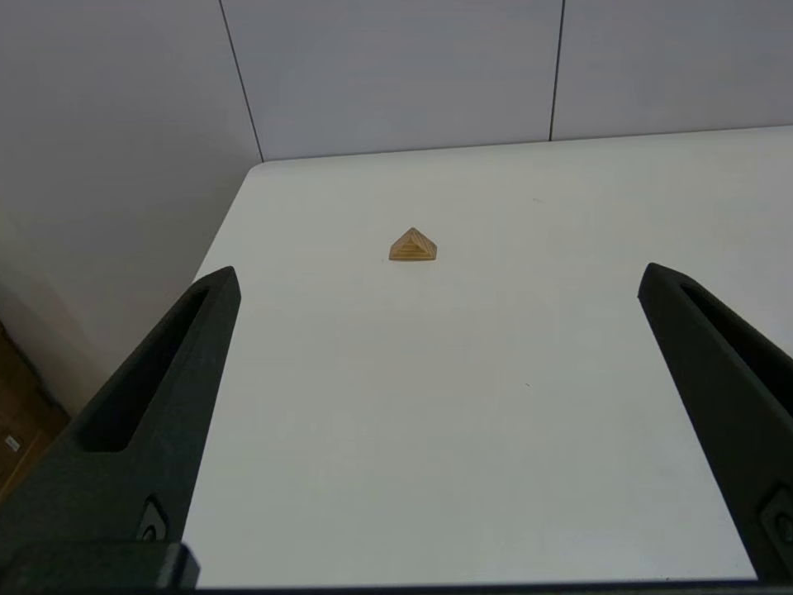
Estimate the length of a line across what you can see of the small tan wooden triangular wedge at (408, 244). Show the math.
Physical span: about 4.2 cm
Edges: (393, 244), (434, 244)
Apparent span = 434 - 393 = 41 px
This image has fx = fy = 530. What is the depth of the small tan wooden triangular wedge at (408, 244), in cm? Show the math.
Depth = focal length * physical span / apparent span = 530 * 4.2 / 41 = 54.3 cm
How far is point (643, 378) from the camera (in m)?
0.407
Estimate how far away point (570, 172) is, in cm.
65.5
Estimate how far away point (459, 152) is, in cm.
71.8
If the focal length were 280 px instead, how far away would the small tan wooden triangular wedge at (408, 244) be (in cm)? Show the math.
Depth = focal length * physical span / apparent span = 280 * 4.2 / 41 = 28.7 cm
